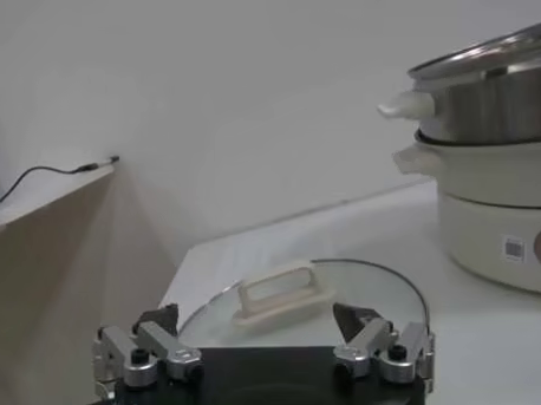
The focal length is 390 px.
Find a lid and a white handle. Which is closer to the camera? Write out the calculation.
Lid: at (281, 315), depth ≈ 42.2 cm
White handle: at (412, 105), depth ≈ 37.9 cm
Compare the depths: 37.9 < 42.2
Closer to the camera: white handle
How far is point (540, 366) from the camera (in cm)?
28.4
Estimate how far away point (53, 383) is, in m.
0.96
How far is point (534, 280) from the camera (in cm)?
33.6
